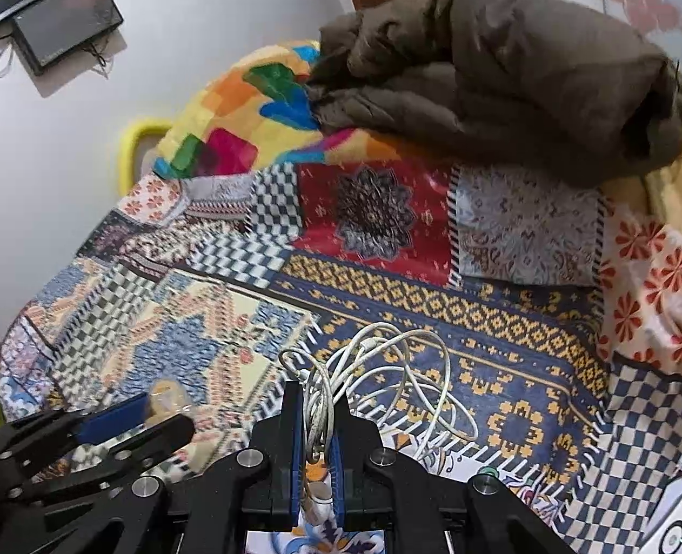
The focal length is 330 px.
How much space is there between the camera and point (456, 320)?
253mm

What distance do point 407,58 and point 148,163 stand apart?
49.83 inches

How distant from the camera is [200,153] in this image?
0.599 m

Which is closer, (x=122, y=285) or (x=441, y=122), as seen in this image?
(x=441, y=122)

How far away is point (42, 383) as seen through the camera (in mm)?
313

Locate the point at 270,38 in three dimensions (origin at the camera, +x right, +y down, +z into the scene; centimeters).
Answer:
(-35.9, -139.9, 154.5)

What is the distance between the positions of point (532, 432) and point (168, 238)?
20.03 inches

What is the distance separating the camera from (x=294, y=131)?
21.12 inches

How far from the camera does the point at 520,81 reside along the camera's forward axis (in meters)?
0.183

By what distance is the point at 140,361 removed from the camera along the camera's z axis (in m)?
0.309

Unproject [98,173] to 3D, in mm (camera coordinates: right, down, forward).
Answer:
(-913, -431, 990)

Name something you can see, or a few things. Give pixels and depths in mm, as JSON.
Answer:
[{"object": "colourful blanket", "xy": [243, 114], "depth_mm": 582}, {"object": "patterned bedspread", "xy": [507, 330], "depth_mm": 236}, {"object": "brown padded jacket", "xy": [497, 71], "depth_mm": 198}]

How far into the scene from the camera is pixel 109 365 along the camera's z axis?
1.040 ft

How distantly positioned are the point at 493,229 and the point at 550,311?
9.4cm

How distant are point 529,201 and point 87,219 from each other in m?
1.356

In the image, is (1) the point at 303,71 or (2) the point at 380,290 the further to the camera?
(1) the point at 303,71

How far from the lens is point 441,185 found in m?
0.325

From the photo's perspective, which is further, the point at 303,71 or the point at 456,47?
the point at 303,71
